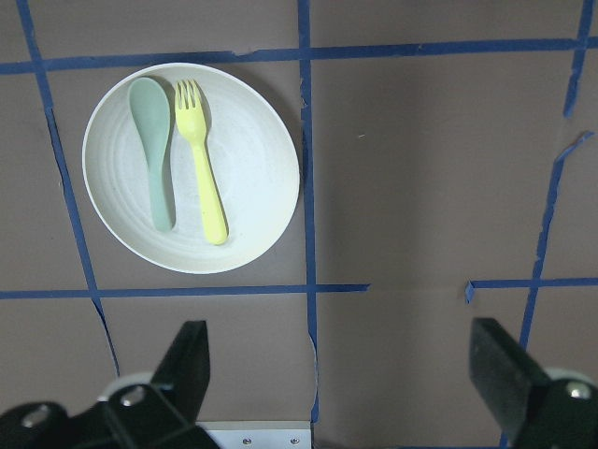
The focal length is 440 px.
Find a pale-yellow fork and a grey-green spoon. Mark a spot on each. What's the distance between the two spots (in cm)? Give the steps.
Pale-yellow fork: pixel (202, 186), depth ≈ 41.7 cm
Grey-green spoon: pixel (156, 154), depth ≈ 40.3 cm
Difference across the image ≈ 4.8 cm
Depth difference = 41.7 − 40.3 = 1.4 cm
Total distance = √(difference across the image² + depth difference²) = √(4.8² + 1.4²) = 5.0 cm
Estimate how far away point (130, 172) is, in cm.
42.0
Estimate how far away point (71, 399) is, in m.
0.542
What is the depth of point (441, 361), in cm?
51.0
